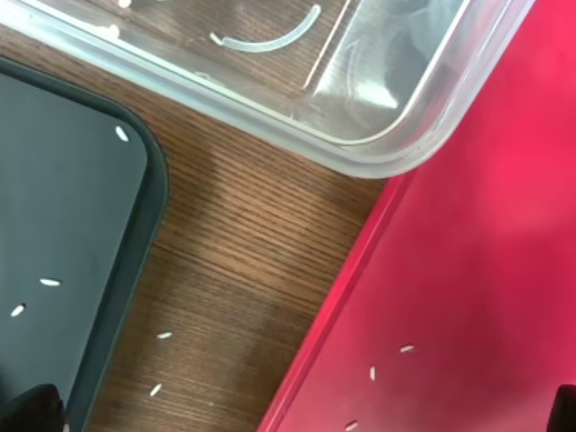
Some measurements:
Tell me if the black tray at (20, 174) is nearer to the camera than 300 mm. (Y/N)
Y
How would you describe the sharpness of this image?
The image is somewhat soft, and fine details are not crisply defined.
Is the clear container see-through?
Yes, it is
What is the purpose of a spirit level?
A spirit level is used to check whether a surface is horizontal or vertical.
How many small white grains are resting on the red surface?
Three grains
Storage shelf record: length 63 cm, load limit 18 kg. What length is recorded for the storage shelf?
The recorded length of the storage shelf is 63 cm.
